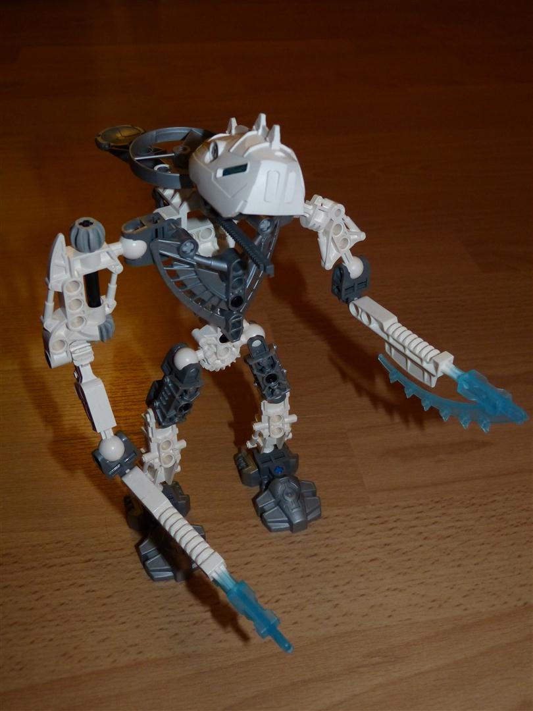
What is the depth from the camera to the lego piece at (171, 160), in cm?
31.6
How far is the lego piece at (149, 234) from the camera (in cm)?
29.4
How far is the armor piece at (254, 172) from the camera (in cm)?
26.0
